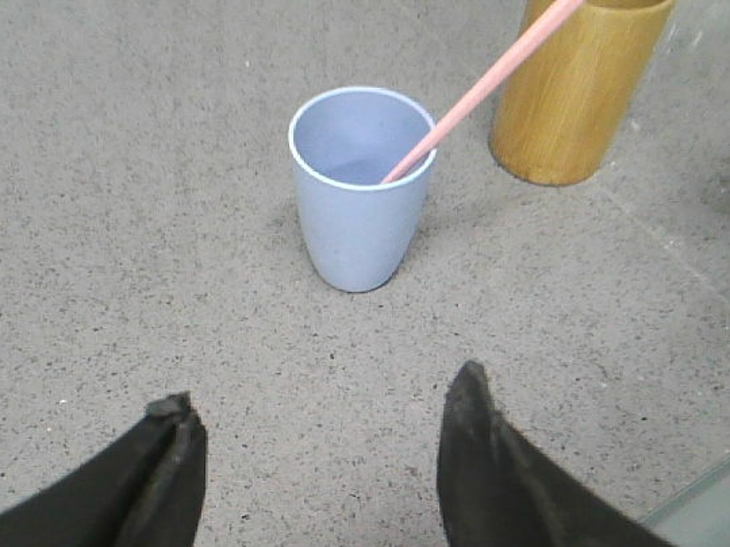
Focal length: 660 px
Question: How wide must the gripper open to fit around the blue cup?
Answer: approximately 6.9 cm

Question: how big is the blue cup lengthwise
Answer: approximately 11.8 cm

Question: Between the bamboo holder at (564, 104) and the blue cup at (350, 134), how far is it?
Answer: approximately 14.2 cm

